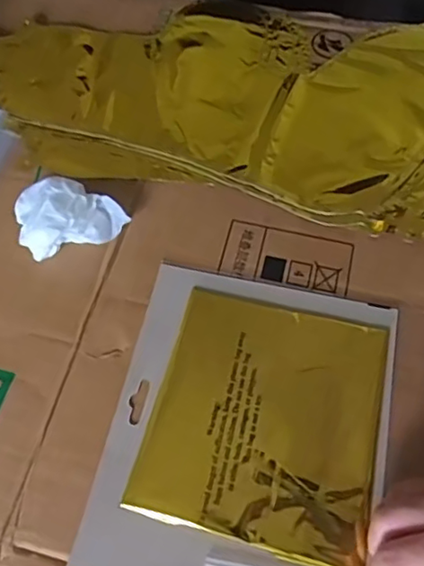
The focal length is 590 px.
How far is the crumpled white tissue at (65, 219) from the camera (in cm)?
41.8
